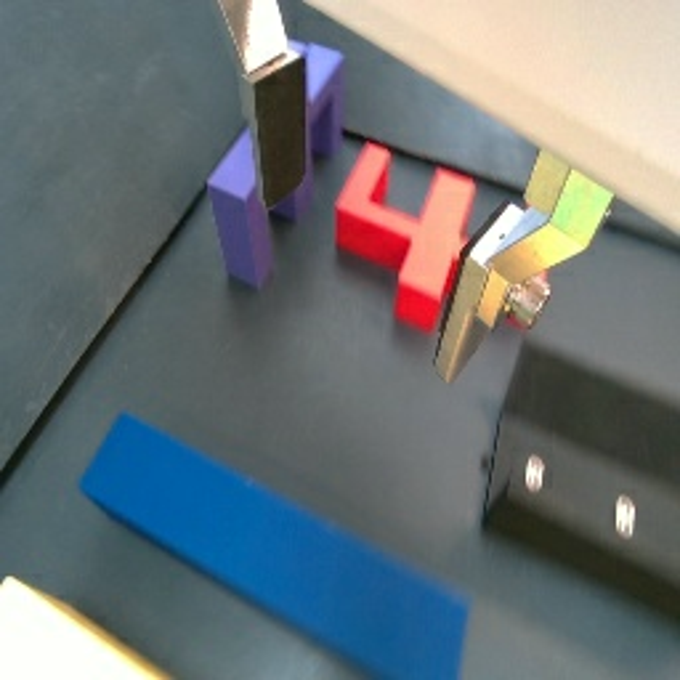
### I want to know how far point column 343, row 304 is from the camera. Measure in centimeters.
Maybe 31.7 centimeters.

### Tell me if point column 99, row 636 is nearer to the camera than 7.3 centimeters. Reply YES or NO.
NO

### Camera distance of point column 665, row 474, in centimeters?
24.4 centimeters, roughly.

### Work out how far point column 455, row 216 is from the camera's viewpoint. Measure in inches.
About 12.4 inches.

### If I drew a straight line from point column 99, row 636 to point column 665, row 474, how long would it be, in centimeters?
Best guess: 30.8 centimeters.

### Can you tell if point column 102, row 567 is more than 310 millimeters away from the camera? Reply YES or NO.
NO

